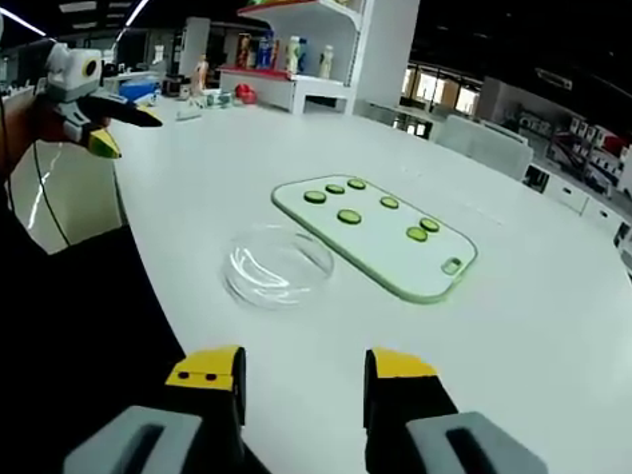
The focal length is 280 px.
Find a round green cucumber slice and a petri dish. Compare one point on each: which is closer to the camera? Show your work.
Round green cucumber slice: at (348, 216), depth ≈ 38.0 cm
Petri dish: at (279, 266), depth ≈ 28.9 cm
Compare the depths: 28.9 < 38.0
Closer to the camera: petri dish
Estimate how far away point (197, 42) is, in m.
5.23
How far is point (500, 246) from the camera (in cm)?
39.4
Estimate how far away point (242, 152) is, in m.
0.59
